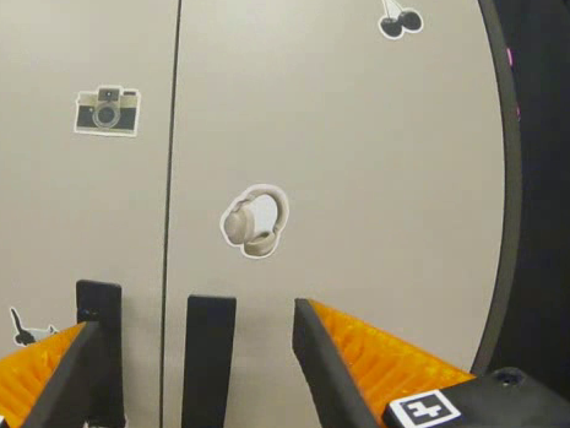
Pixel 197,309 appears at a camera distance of 0.246 m.
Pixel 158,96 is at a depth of 0.255 m.
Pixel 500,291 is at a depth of 0.283 m.
